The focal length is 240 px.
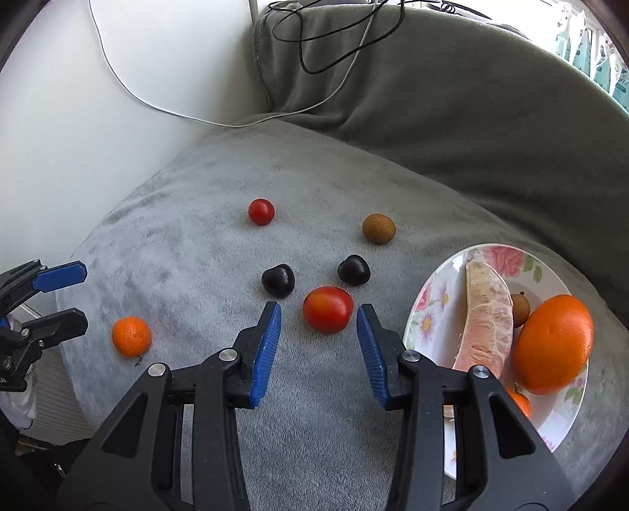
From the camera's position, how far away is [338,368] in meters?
0.145

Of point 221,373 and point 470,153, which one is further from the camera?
point 470,153

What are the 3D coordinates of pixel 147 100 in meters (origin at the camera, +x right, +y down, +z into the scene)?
(-0.250, -0.218, 0.242)

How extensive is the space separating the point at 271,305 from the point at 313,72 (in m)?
0.263

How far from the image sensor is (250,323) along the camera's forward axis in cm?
16.9

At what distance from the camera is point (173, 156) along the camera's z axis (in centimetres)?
33.1

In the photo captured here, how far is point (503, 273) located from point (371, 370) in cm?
15.0

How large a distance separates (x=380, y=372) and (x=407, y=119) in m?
0.280

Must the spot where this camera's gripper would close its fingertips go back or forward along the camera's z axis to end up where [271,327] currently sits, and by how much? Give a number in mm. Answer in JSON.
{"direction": "back", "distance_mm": 31}

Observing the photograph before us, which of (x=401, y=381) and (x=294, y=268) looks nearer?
(x=401, y=381)

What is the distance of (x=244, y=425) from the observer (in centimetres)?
12.0

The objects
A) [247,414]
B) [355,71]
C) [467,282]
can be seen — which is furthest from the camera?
[355,71]

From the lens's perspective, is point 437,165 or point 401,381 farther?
point 437,165

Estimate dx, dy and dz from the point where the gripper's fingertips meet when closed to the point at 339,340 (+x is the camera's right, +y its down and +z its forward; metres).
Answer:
(0.015, 0.027, 0.028)

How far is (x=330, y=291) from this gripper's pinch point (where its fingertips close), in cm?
2.9

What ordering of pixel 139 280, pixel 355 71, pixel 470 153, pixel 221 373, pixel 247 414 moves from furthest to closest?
pixel 355 71
pixel 470 153
pixel 139 280
pixel 247 414
pixel 221 373

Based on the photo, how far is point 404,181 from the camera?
0.246m

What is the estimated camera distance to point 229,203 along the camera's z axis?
248mm

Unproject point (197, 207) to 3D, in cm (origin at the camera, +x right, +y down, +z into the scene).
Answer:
(-13.5, -4.6, 25.0)

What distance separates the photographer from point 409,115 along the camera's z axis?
244 millimetres

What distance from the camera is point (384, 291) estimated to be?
0.578 feet

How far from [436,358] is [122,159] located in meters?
0.443

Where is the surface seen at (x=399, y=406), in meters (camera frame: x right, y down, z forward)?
(0.027, 0.052, 0.064)

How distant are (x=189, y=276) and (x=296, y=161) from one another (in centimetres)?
17.8

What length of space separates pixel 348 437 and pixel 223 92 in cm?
47.5

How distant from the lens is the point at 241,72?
328 mm

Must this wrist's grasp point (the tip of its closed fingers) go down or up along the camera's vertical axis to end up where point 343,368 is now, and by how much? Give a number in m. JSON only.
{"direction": "down", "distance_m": 0.042}
